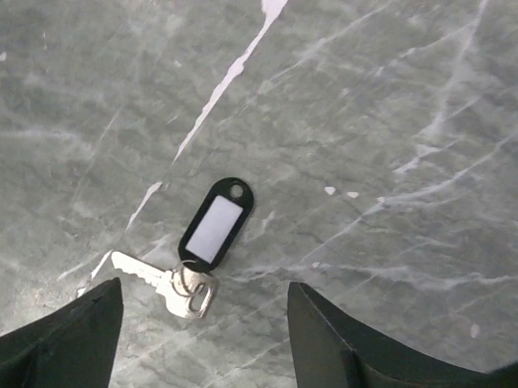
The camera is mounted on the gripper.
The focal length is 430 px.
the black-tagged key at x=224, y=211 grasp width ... 2.1 centimetres
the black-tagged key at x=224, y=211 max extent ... 4.8 centimetres
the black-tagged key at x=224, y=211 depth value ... 20.4 centimetres
